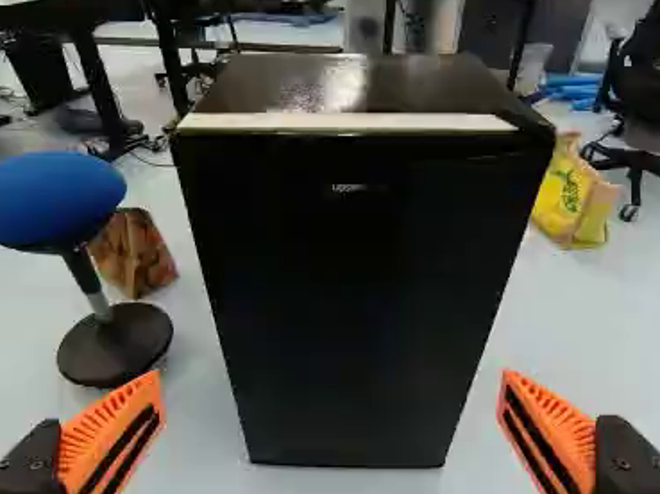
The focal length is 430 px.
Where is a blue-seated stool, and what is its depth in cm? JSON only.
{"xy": [42, 199], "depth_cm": 82.6}
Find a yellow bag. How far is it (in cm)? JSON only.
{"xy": [573, 199], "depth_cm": 162.4}
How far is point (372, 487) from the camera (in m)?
0.974
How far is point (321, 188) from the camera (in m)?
0.541
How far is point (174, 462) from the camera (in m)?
1.019
